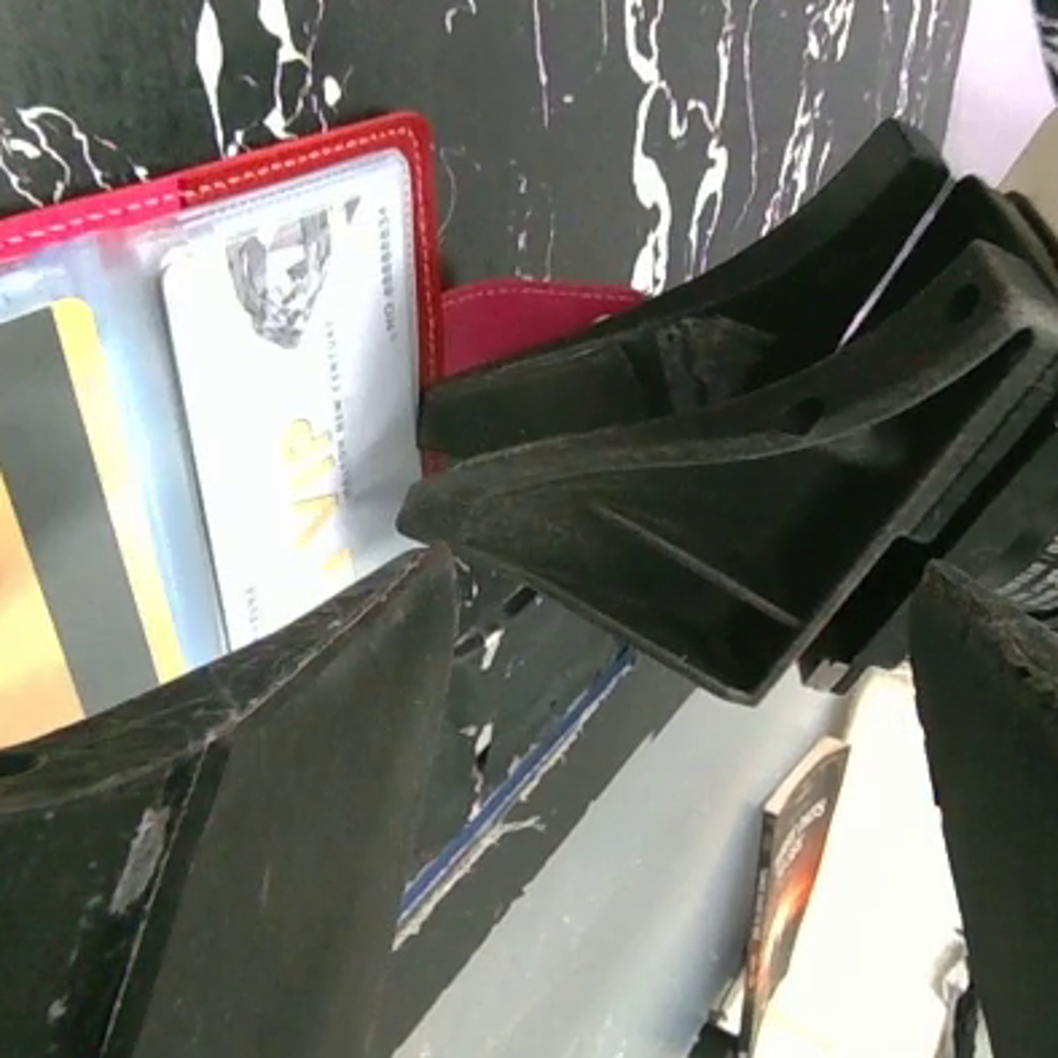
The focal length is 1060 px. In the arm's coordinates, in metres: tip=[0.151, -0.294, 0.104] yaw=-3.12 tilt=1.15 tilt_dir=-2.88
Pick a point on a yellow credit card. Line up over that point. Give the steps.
Yellow credit card: at (6, 594)
Going straight down, the gripper lands at: (247, 436)
Error right in the picture ≈ -0.045 m
Error up in the picture ≈ 0.003 m
Picture right, in the arm's axes = (cos(yaw), sin(yaw)) = (cos(-3.12), sin(-3.12)) = (-1.000, -0.022)
Picture up, in the arm's axes = (-sin(yaw), cos(yaw)) = (0.022, -1.000)
Move = error right · picture right + error up · picture up = -0.045 · (-1.000, -0.022) + 0.003 · (0.022, -1.000) = (0.045, -0.002) m
Target = tip + move = (0.151, -0.294) + (0.045, -0.002) = (0.196, -0.296) m
Length of the move = √(0.045² + (-0.002)²) = 0.045 m
Lined up before the move (within 0.02 m)? 0.045 ≥ 0.02, so no
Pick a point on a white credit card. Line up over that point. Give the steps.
White credit card: at (288, 291)
Going straight down, the gripper lands at: (247, 436)
Error right in the picture ≈ 0.015 m
Error up in the picture ≈ 0.020 m
Picture right, in the arm's axes = (cos(yaw), sin(yaw)) = (cos(-3.12), sin(-3.12)) = (-1.000, -0.022)
Picture up, in the arm's axes = (-sin(yaw), cos(yaw)) = (0.022, -1.000)
Move = error right · picture right + error up · picture up = 0.015 · (-1.000, -0.022) + 0.020 · (0.022, -1.000) = (-0.015, -0.020) m
Target = tip + move = (0.151, -0.294) + (-0.015, -0.020) = (0.136, -0.314) m
Length of the move = √((-0.015)² + (-0.020)²) = 0.025 m
Lined up before the move (within 0.02 m)? 0.025 ≥ 0.02, so no
